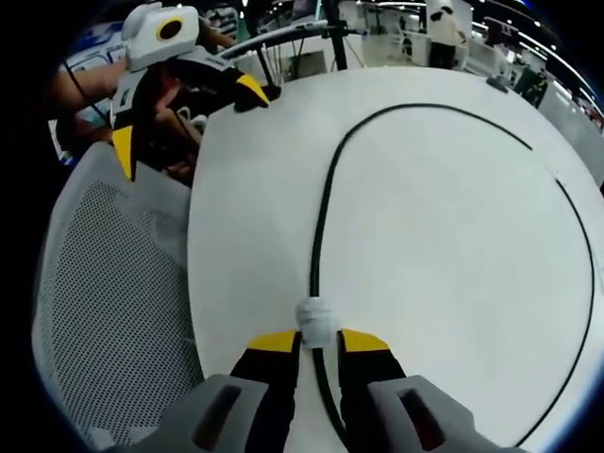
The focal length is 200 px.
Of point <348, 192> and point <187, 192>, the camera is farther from point <187, 192>.
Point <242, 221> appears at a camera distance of 7 in.
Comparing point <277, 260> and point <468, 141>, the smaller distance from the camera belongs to point <277, 260>.
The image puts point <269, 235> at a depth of 7 in.
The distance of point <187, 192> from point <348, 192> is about 8 in.
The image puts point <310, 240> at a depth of 6 in.
